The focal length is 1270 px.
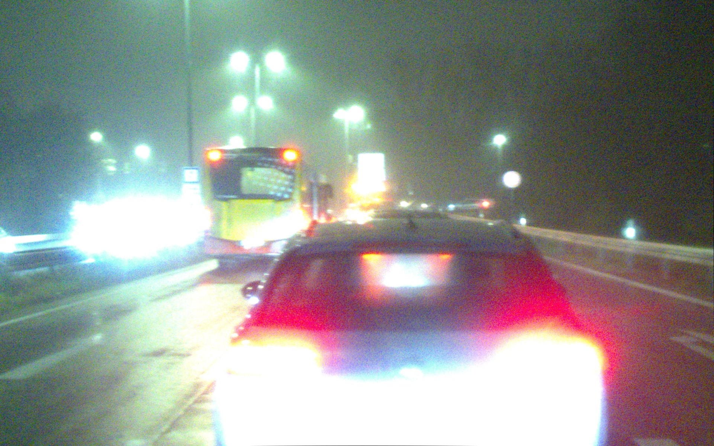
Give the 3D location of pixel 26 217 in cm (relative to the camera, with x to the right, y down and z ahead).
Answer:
(-1769, -4, 6884)

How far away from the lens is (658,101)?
147 ft

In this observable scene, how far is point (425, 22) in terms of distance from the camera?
17.1 feet

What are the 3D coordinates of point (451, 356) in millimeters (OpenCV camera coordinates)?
(385, 546, 5047)

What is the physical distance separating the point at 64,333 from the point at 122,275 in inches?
494

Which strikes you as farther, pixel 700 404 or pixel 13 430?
pixel 700 404

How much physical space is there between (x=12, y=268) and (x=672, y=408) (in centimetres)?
1475

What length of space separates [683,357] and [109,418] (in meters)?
6.66

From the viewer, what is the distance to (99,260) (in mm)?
29089

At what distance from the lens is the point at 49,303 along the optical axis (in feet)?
68.2

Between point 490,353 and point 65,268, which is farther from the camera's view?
point 65,268

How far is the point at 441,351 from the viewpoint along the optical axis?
200 inches

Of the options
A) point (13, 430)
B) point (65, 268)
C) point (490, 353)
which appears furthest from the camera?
point (65, 268)

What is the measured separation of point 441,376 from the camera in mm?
5036

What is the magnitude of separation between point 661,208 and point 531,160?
569 inches

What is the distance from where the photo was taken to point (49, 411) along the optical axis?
9.70 meters

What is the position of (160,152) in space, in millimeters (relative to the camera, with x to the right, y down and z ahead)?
(-6858, -2318, 44896)

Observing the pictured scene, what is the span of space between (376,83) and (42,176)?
66304mm

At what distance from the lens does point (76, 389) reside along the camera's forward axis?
10.8 m

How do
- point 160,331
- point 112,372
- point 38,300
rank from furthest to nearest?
1. point 38,300
2. point 160,331
3. point 112,372

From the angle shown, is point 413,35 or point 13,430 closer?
point 413,35

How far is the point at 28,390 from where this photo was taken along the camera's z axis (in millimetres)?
10978

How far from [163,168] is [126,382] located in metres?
34.0
